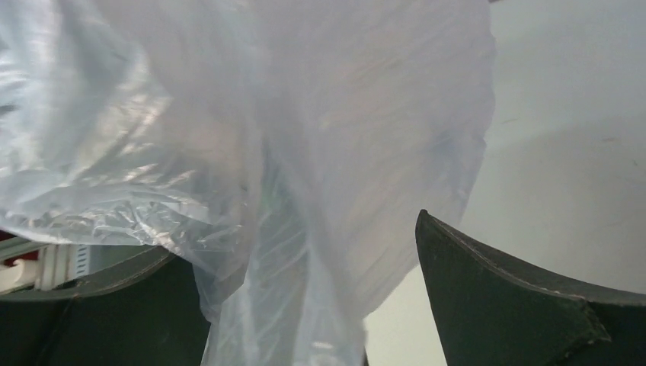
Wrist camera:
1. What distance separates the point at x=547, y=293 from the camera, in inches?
2.5 inches
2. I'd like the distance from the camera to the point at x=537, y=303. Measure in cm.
6.5 centimeters
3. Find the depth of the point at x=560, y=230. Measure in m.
0.474 meters
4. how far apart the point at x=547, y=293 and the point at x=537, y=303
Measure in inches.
0.1 inches
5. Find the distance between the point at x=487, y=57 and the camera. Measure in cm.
58.4 centimeters
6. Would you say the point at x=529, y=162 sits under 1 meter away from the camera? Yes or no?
Yes
